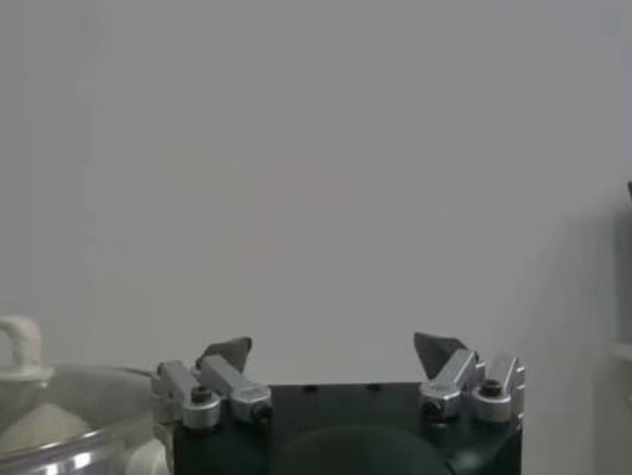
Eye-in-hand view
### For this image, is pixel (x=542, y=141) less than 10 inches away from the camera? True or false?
False.

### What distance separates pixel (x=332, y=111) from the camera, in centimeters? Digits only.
67

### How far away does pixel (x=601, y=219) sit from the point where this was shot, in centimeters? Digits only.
67

